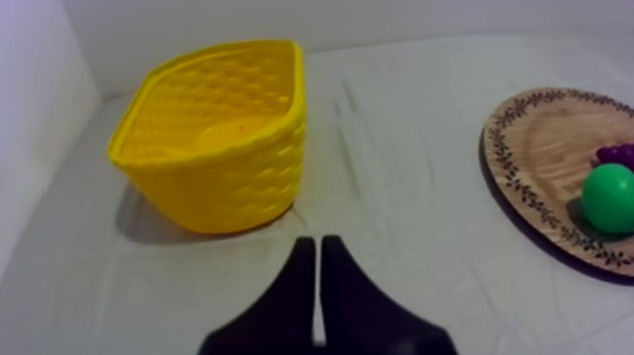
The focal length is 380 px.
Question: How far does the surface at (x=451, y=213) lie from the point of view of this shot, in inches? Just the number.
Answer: 14.4

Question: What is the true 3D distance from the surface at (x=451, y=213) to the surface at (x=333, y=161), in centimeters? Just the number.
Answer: 15.2

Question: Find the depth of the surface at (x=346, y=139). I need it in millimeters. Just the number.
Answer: 476

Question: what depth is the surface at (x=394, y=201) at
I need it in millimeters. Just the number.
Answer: 391

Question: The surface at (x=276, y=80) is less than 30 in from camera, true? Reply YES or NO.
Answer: YES

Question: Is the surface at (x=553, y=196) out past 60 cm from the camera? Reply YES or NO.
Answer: NO

